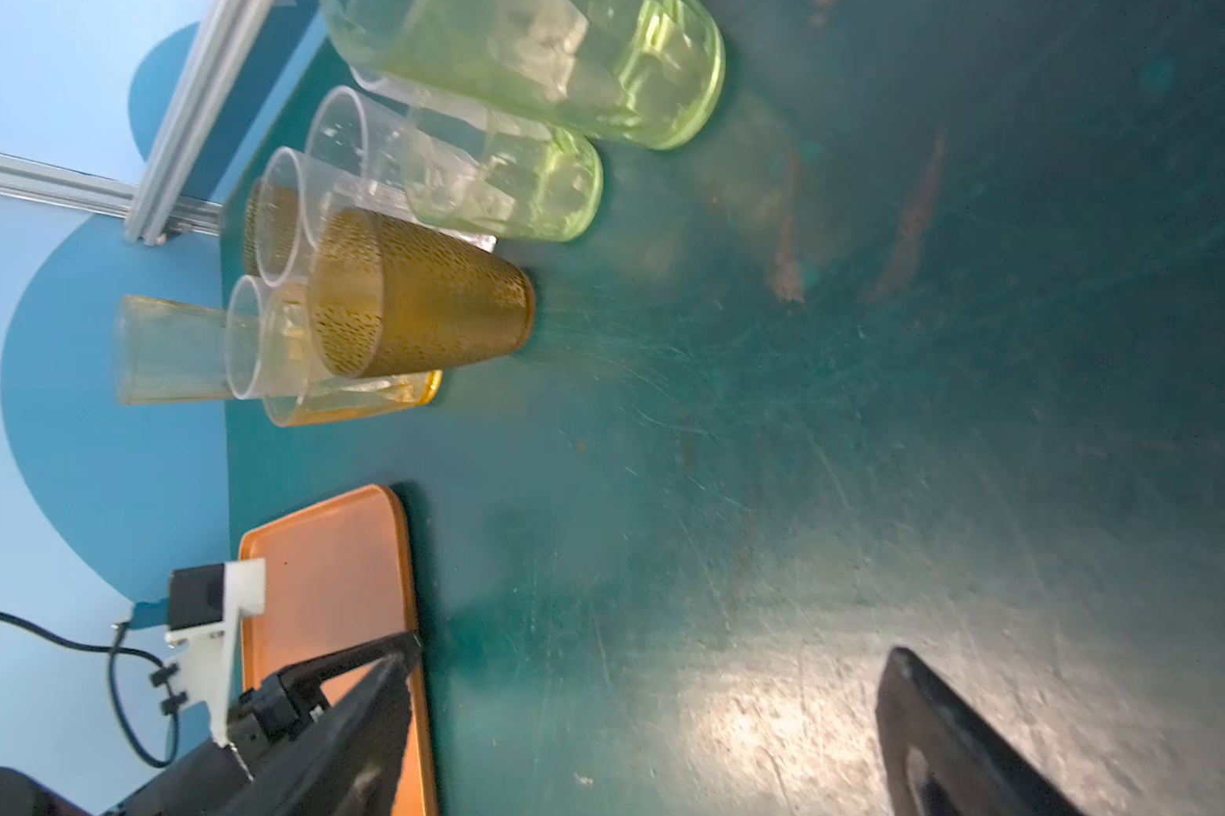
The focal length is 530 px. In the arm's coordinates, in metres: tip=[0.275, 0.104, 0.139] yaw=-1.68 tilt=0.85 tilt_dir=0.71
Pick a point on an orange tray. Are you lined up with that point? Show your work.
Orange tray: at (341, 599)
Spot straight below the gripper: (850, 549)
Gap right in the image ≈ -0.418 m
Gap up in the image ≈ -0.095 m
Image right, in the arm's axes = (cos(yaw), sin(yaw)) = (cos(-1.68), sin(-1.68)) = (-0.109, -0.994)
Image up, in the arm's axes = (-sin(yaw), cos(yaw)) = (0.994, -0.109)
Move = gap right * image right + gap up * image up = -0.418 * (-0.109, -0.994) + (-0.095) * (0.994, -0.109) = (-0.049, 0.426) m
Goal = tip + move = (0.275, 0.104) + (-0.049, 0.426) = (0.226, 0.530) m
Distance to move = sqrt((-0.049)^2 + 0.426^2) = 0.429 m
Lined up (within 0.02 m)? 0.429 >= 0.02, so no
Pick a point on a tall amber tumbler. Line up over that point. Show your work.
Tall amber tumbler: at (415, 299)
Spot straight below the gripper: (850, 549)
Gap right in the image ≈ -0.163 m
Gap up in the image ≈ 0.097 m
Image right, in the arm's axes = (cos(yaw), sin(yaw)) = (cos(-1.68), sin(-1.68)) = (-0.109, -0.994)
Image up, in the arm's axes = (-sin(yaw), cos(yaw)) = (0.994, -0.109)
Move = gap right * image right + gap up * image up = -0.163 * (-0.109, -0.994) + 0.097 * (0.994, -0.109) = (0.114, 0.151) m
Goal = tip + move = (0.275, 0.104) + (0.114, 0.151) = (0.389, 0.255) m
Distance to move = sqrt(0.114^2 + 0.151^2) = 0.189 m
Already lined up (within 0.02 m)? 0.189 >= 0.02, so no
